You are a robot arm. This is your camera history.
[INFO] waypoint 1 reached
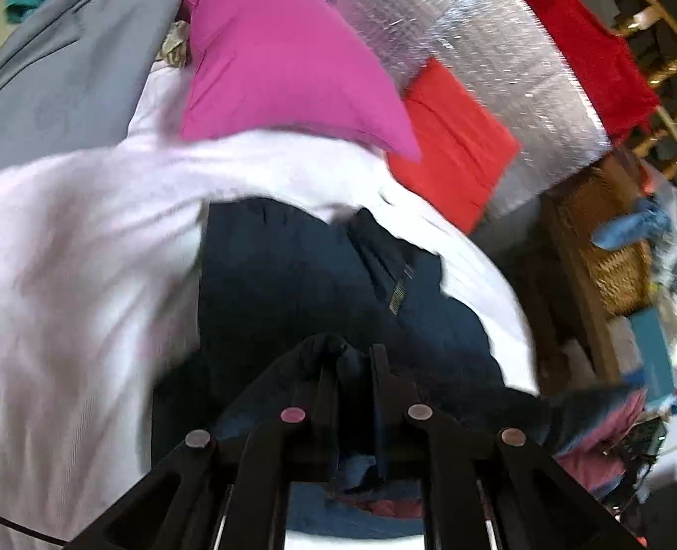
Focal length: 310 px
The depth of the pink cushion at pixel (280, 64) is 26.0 cm.
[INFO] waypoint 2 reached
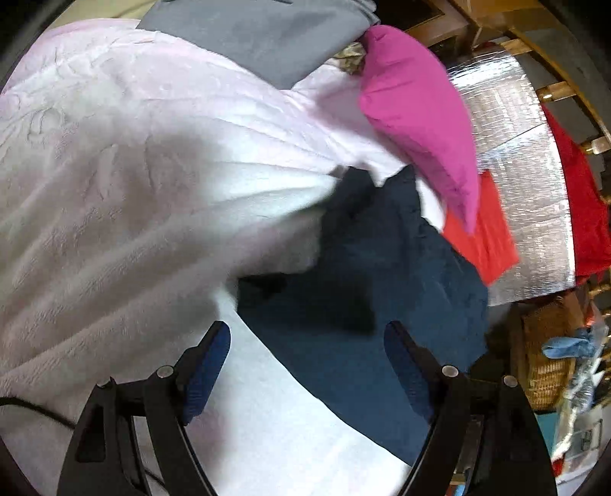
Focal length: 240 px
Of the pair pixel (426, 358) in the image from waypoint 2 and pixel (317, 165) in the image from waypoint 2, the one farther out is pixel (317, 165) in the image from waypoint 2.
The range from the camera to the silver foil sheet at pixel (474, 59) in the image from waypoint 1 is 60.5 cm.
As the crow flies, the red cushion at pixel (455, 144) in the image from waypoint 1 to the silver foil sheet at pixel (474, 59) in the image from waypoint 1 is 26.2 cm.
